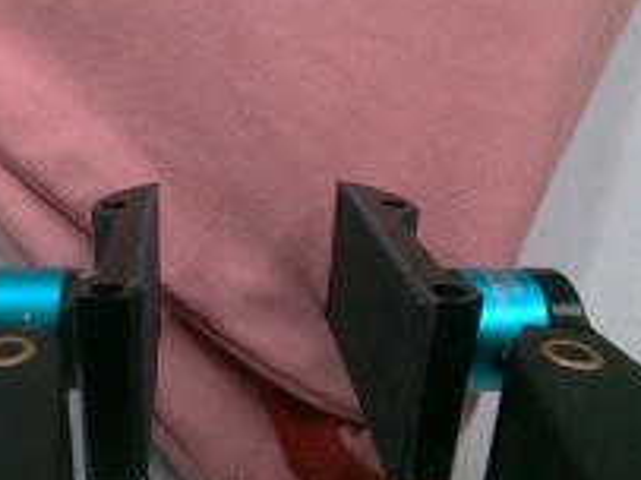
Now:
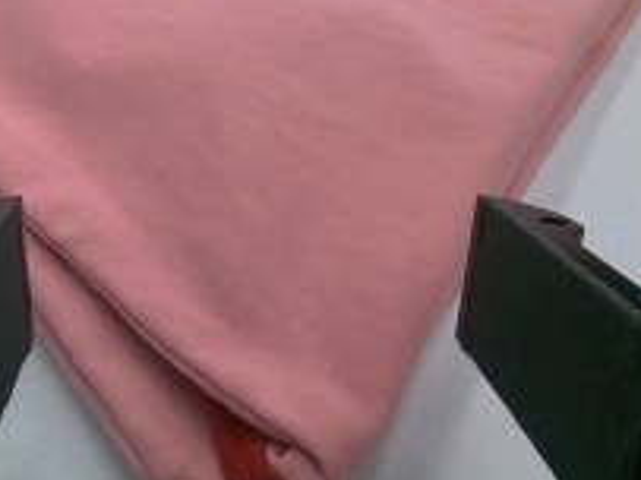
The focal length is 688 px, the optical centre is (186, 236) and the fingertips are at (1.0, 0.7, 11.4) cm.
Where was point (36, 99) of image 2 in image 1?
[20, 23]
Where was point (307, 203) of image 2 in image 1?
[358, 131]
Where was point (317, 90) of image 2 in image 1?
out of view
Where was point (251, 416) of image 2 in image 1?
[316, 398]
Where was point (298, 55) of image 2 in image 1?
out of view
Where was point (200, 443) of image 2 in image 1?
[259, 433]
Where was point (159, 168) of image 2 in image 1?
[179, 100]
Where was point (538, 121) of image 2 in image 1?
[603, 20]
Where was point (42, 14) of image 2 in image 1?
out of view
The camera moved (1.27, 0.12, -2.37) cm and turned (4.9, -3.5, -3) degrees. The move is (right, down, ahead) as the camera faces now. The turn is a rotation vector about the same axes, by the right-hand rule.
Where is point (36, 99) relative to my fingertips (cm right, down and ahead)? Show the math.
Same point in image 1: (20, 23)
Lens distortion: small
Without the rotation = (20, 23) rotated by (-4.9, 3.5, 3) degrees = (77, 81)
Shift in x = 77 − 36 = 41 px
Pixels from centre = 77 − 186 = -109 px
Depth = (focal length × move right − pixels from centre × move ahead) ÷ shift = (688 × 1.27 − (-109) × (-2.37)) ÷ 41 = (873.76 − 258.33) ÷ 41 = 615.43 ÷ 41 = 15.0 cm
Right of the camera = (x − centre x) × depth ÷ focal length = (36 − 186) × 15.0 ÷ 688 = -3.3 cm
Down from the camera = (y − centre y) × depth ÷ focal length = (99 − 236) × 15.0 ÷ 688 = -3.0 cm
Offset = (right, down, depth) − fingertips = (-3.3, -3.0, 15.0) − (1.0, 0.7, 11.4) = (-4.3, -3.7, 3.6) cm
If I closed now, would that point be between the fingertips? no
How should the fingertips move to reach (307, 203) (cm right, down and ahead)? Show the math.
Same point in image 1: (358, 131)
Lens distortion: small
Without the rotation = (358, 131) rotated by (-4.9, 3.5, 3) degrees = (405, 200)
Shift in x = 405 − 307 = 98 px
Pixels from centre = 405 − 186 = 219 px
Depth = (focal length × move right − pixels from centre × move ahead) ÷ shift = (688 × 1.27 − 219 × (-2.37)) ÷ 98 = (873.76 − (-519.03)) ÷ 98 = 1392.79 ÷ 98 = 14.2 cm
Right of the camera = (x − centre x) × depth ÷ focal length = (307 − 186) × 14.2 ÷ 688 = 2.5 cm
Down from the camera = (y − centre y) × depth ÷ focal length = (203 − 236) × 14.2 ÷ 688 = -0.7 cm
Offset = (right, down, depth) − fingertips = (2.5, -0.7, 14.2) − (1.0, 0.7, 11.4) = (1.5, -1.4, 2.8) cm
If I closed now, would that point be between the fingertips? no
